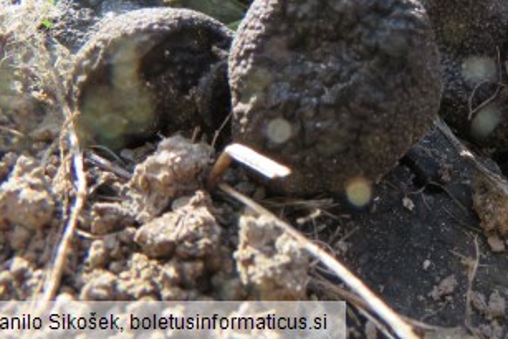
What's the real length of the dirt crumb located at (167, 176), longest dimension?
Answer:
0.012 metres
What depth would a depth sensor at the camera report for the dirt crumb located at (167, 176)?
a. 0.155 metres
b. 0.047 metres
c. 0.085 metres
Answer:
a. 0.155 metres
